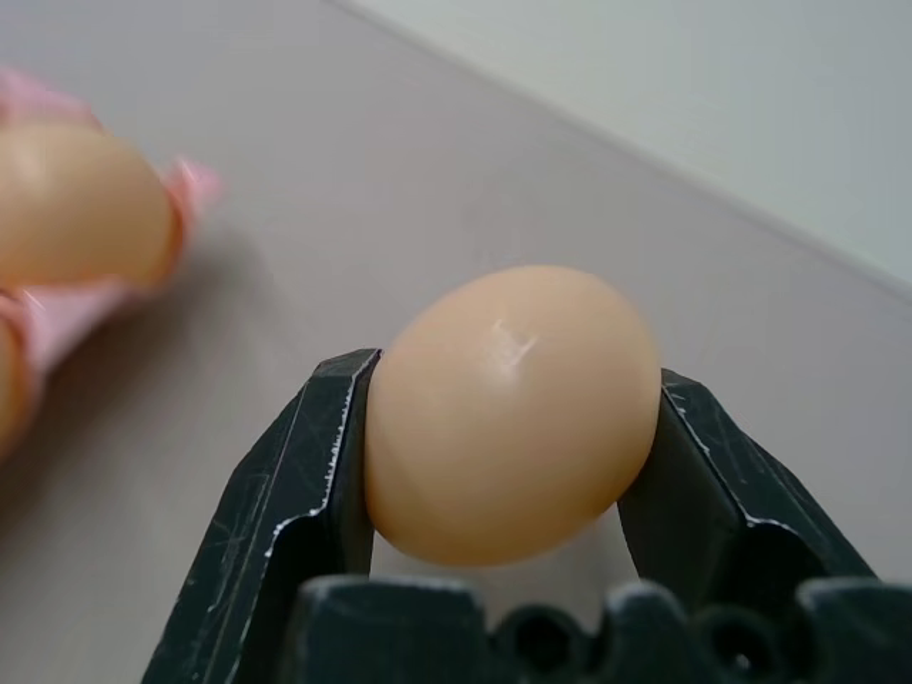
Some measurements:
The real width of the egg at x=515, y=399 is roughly 39 millimetres.
